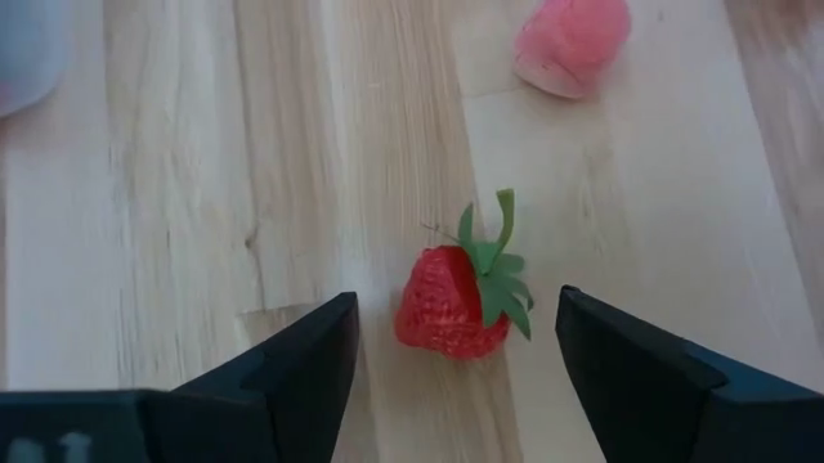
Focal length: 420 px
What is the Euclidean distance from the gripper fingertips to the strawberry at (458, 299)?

about 3 millimetres

